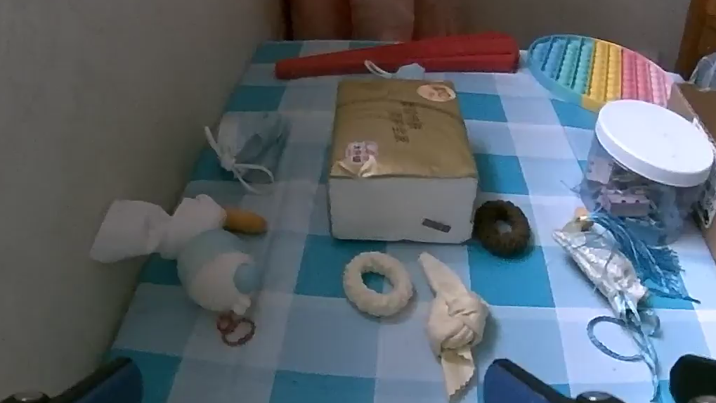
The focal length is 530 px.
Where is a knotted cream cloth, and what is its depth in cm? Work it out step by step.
Location: (458, 314)
Endpoints: (427, 329), (485, 322)
Span in pixels = sqrt((485 - 427)^2 + (329 - 322)^2) = 58 px
Actual span ≈ 3.1 cm
Depth = focal length * actual span / span in pixels = 530 * 3.1 / 58 = 28.3 cm
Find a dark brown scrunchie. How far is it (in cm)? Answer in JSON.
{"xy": [504, 244], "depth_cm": 32.2}
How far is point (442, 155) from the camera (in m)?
0.315
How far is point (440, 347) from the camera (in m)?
0.268
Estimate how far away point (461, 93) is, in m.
0.498
